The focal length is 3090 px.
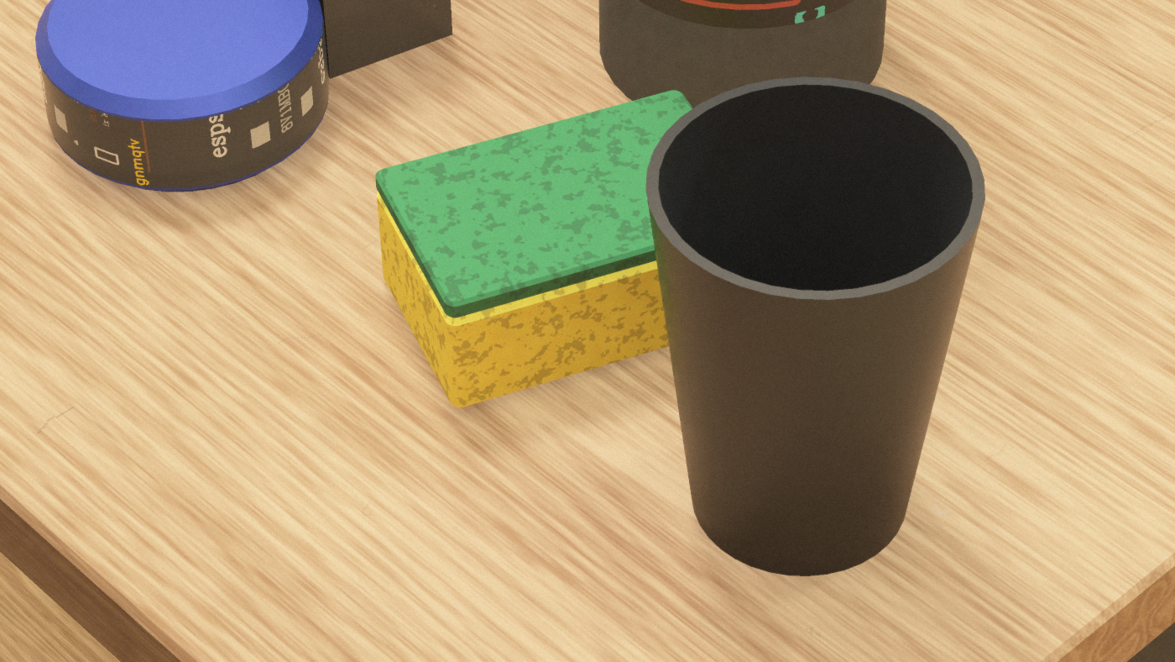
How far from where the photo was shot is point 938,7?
0.969m

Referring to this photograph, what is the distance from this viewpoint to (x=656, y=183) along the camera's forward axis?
0.744m

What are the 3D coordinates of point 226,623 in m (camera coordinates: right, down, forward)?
(-0.092, 0.075, 0.788)

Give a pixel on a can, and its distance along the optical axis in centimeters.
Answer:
[182,86], 89.0 centimeters

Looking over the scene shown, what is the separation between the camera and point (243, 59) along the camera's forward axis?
2.948 ft

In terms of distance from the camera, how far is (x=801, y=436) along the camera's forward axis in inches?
29.65

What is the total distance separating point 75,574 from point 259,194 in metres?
0.149

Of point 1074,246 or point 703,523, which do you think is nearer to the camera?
point 703,523

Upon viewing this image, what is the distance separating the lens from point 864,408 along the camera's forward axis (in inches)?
29.43

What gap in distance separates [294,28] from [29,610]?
95.2 centimetres

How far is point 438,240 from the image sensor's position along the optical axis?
83.2 cm

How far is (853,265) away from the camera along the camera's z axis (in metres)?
0.800

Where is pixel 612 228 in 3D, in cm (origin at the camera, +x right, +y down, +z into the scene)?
(0.7, -2.8, 83.5)

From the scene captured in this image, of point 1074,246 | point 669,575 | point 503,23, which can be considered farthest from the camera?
point 503,23

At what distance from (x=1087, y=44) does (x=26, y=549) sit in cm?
36.1

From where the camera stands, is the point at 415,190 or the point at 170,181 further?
the point at 170,181

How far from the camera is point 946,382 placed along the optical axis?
33.40 inches
